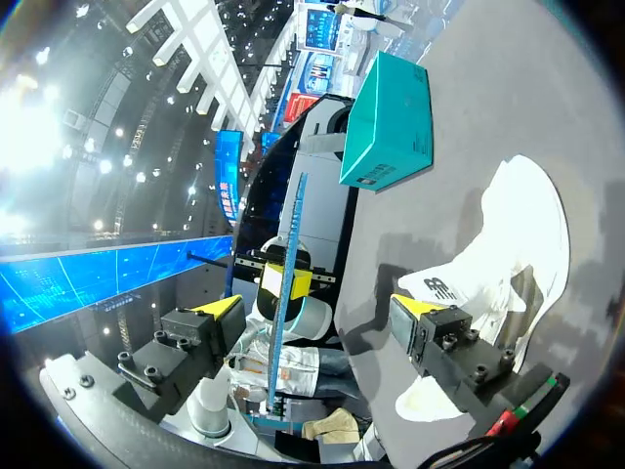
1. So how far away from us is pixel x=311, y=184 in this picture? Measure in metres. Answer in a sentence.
The camera's distance to pixel x=311, y=184 comes out to 2.64 meters.
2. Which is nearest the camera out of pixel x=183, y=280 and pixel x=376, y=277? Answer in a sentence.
For pixel x=183, y=280 versus pixel x=376, y=277, closer to the camera is pixel x=376, y=277.
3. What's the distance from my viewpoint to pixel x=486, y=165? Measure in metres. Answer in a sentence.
The estimated depth of pixel x=486, y=165 from the camera is 0.22 meters.
